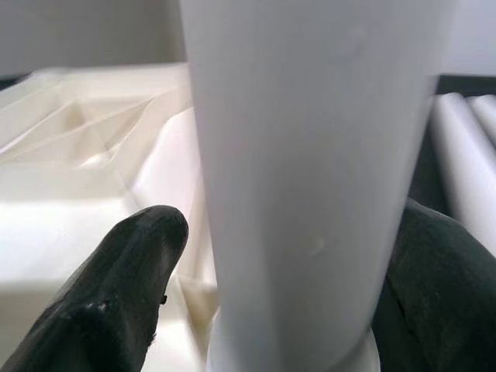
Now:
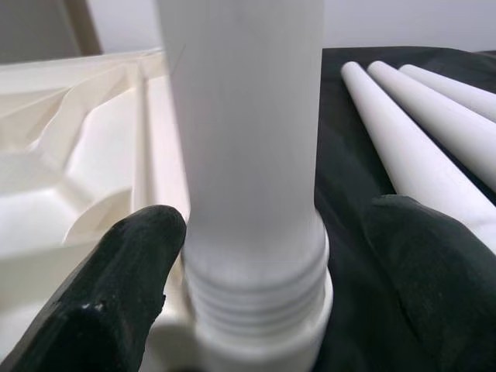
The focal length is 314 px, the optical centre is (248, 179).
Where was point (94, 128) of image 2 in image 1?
[166, 140]
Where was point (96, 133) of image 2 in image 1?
[166, 145]
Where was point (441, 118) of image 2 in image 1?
out of view
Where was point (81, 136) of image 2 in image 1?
[153, 147]
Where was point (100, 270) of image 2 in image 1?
on the gripper
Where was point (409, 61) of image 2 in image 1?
out of view
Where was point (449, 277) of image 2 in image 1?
on the gripper
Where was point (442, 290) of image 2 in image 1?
on the gripper
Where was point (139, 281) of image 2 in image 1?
on the gripper
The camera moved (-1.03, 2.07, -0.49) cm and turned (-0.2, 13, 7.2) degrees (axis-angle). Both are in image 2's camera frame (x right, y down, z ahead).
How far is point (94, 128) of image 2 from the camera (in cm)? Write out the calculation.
In image 1: (166, 140)
Lens distortion: small
Corrected for the turn = (166, 140) rotated by (0.2, -13, -7.2) degrees = (79, 152)
Parallax in y = 152 - 128 = 24 px
Pixels from centre = 152 - 179 = -27 px
Depth = (focal length × move down - pixels from centre × move ahead) / parallax = (314 × 2.07 - (-27) × (-0.49)) / 24 = (649.98 - 13.23) / 24 = 636.75 / 24 = 26.5 cm
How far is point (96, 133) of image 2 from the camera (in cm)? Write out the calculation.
In image 1: (166, 145)
Lens distortion: small
Corrected for the turn = (166, 145) rotated by (0.2, -13, -7.2) degrees = (80, 157)
Parallax in y = 157 - 133 = 24 px
Pixels from centre = 157 - 179 = -22 px
Depth = (focal length × move down - pixels from centre × move ahead) / parallax = (314 × 2.07 - (-22) × (-0.49)) / 24 = (649.98 - 10.78) / 24 = 639.2 / 24 = 26.6 cm
